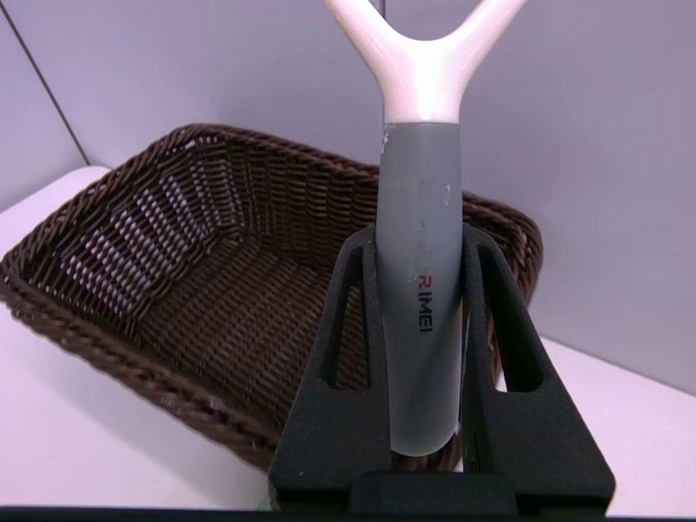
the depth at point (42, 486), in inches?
11.7 in

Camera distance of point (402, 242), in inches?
4.2 in

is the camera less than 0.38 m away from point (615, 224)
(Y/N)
Y

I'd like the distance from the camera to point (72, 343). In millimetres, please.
248 mm

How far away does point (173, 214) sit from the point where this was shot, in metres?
0.392 m

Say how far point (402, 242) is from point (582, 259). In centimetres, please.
23.2 cm

